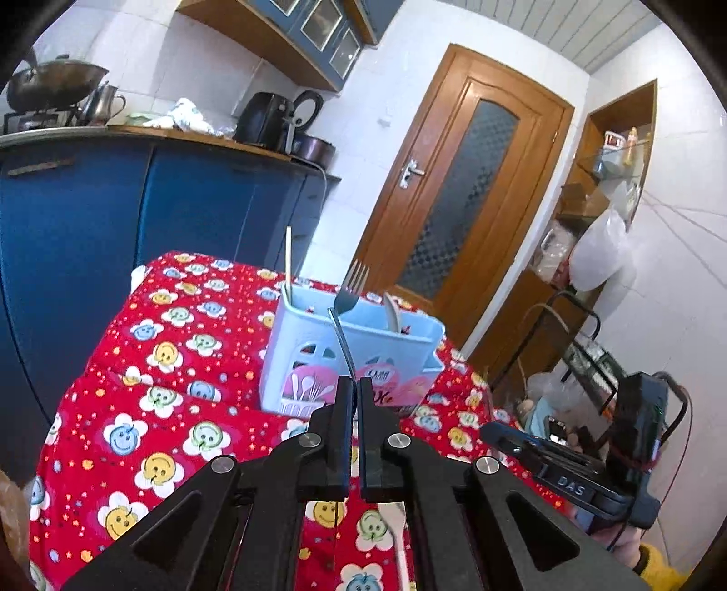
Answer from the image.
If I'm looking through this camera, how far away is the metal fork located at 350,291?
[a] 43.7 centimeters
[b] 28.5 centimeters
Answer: b
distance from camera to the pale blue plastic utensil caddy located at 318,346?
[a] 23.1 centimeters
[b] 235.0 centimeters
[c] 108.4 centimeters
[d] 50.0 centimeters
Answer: a
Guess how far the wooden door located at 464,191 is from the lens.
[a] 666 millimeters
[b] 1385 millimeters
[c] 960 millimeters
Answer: b
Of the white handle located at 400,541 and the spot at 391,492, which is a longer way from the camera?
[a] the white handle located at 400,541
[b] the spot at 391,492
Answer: a
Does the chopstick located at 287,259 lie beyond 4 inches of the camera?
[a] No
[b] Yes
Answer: b
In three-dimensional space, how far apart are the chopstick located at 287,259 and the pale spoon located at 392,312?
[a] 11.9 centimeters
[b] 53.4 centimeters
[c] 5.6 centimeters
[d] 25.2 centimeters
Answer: a
